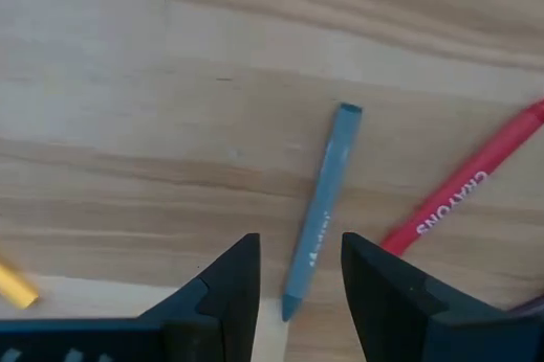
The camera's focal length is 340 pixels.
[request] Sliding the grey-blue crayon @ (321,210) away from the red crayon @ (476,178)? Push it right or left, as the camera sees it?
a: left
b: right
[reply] a
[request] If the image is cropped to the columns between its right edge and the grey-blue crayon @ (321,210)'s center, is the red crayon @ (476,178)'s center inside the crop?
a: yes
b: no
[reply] a
